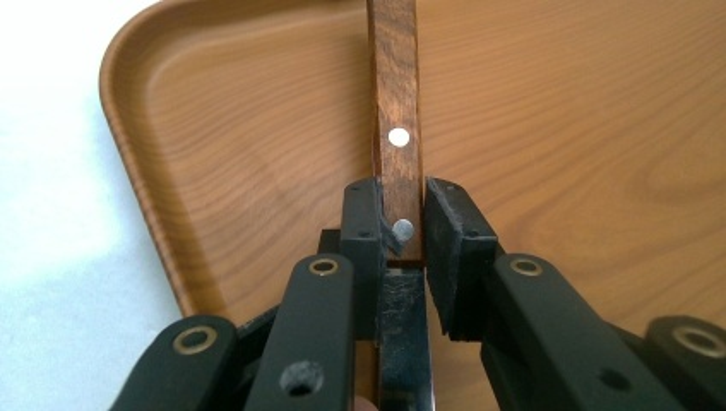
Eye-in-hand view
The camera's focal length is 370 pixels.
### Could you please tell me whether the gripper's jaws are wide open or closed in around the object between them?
Closed in around it

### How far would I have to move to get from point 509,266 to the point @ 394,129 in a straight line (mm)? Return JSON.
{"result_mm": 45}

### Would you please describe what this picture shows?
A black robotic gripper is positioned around a utensil with a brown wooden handle and two round metal rivets, over a wood-grain tray on a pale surface.

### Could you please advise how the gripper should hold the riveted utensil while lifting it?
Keep a firm, steady grip on its handle and lift it slowly so that it doesn't twist or slip.

